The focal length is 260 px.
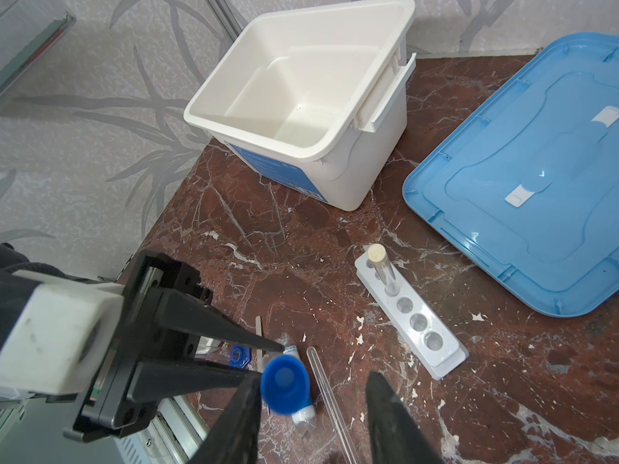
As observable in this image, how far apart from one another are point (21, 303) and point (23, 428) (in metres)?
0.81

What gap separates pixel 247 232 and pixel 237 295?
4.64 inches

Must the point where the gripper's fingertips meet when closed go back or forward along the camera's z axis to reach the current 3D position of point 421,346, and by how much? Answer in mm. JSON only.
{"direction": "forward", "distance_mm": 180}

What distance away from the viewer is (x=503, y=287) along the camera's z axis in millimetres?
305

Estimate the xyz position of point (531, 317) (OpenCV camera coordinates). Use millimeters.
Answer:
(242, 87, 283)

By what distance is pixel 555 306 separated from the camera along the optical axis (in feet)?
0.90

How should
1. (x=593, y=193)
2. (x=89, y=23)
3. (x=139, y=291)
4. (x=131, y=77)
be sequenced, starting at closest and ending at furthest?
(x=139, y=291)
(x=593, y=193)
(x=89, y=23)
(x=131, y=77)

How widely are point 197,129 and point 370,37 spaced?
1.888 ft

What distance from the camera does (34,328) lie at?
0.09m

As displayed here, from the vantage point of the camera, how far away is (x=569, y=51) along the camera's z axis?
0.38m

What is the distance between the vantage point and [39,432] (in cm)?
53.8

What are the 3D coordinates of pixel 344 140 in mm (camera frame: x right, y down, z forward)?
(42, -101, 310)

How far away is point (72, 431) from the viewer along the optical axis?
13.7 centimetres

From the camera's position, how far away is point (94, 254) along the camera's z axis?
0.67 metres

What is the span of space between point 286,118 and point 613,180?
53.4cm

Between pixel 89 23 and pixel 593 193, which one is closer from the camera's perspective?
pixel 593 193

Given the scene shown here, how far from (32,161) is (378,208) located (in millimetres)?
701

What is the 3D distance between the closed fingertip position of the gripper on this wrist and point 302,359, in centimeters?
30.3

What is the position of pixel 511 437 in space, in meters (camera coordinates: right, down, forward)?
(0.198, 0.188, 0.254)

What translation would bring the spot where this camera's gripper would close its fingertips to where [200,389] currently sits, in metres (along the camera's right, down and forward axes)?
(-0.062, 0.034, 0.057)

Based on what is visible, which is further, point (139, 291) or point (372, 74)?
point (372, 74)

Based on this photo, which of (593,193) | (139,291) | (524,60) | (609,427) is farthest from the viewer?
(524,60)

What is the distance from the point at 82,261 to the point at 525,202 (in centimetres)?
91.1

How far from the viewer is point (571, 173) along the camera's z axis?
0.32 m

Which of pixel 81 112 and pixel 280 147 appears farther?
pixel 81 112

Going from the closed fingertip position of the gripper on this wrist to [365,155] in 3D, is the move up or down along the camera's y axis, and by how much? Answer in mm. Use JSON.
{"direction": "up", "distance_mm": 151}

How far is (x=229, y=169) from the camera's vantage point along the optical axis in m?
0.63
